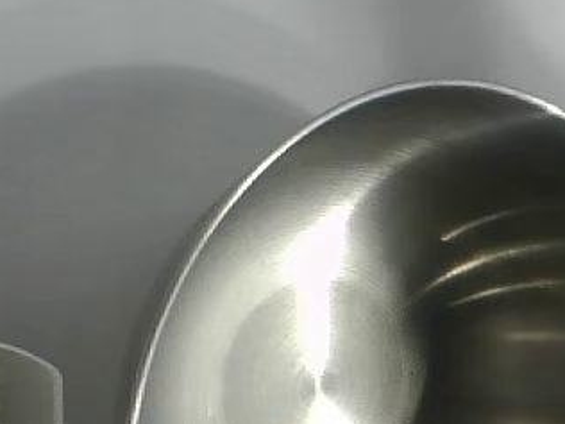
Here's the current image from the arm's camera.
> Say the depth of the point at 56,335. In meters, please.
0.313
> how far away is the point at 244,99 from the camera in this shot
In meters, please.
0.348
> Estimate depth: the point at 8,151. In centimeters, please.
30.7
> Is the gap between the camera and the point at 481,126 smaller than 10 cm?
No.
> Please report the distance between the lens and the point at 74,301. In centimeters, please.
31.6
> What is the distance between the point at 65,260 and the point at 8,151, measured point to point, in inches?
1.6
